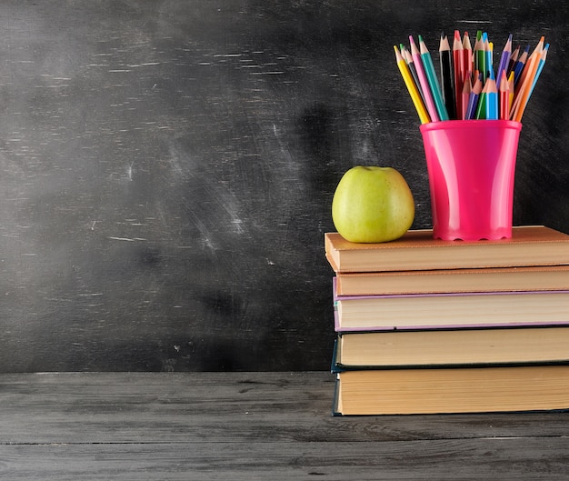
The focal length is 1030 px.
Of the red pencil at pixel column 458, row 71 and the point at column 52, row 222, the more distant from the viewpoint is the point at column 52, row 222.
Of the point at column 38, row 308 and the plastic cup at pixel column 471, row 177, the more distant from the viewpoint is the point at column 38, row 308.
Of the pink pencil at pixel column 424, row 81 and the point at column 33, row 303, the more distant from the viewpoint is the point at column 33, row 303.
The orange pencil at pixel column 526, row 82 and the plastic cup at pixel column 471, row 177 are 9.8 centimeters apart.
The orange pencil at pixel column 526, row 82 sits 92.0 centimeters from the camera.
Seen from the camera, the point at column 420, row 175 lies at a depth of 105.4 centimeters.
